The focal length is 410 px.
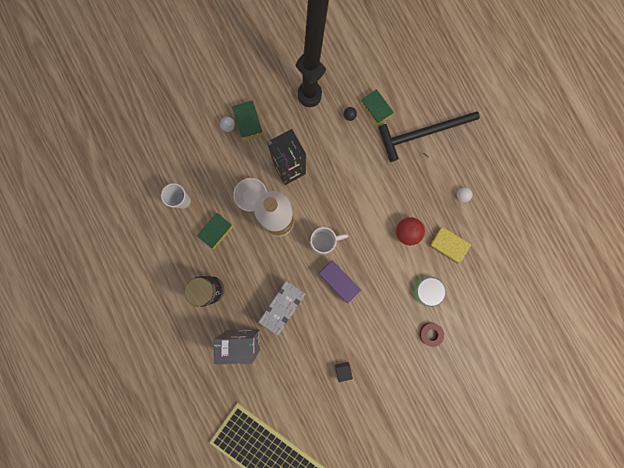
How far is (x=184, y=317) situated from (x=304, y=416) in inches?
17.27

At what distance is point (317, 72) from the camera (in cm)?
104.6

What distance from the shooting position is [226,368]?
3.811 ft

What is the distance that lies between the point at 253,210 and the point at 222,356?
0.405 metres

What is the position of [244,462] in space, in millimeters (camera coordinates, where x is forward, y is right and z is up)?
(1122, -184, -626)

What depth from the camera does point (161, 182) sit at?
120.9 cm

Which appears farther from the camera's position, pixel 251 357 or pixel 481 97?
pixel 481 97

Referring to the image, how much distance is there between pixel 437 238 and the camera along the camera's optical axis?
1.185 metres

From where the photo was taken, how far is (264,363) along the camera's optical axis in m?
1.165

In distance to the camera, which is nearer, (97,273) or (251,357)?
(251,357)

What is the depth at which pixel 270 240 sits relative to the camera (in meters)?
1.199

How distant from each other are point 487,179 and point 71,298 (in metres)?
1.264

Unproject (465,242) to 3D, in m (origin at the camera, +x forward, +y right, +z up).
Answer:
(1.186, 0.443, -0.024)

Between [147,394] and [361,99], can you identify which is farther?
[361,99]

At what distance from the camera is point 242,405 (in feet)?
3.772

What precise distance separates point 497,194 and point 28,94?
143.2 cm

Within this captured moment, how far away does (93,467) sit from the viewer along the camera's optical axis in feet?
3.704
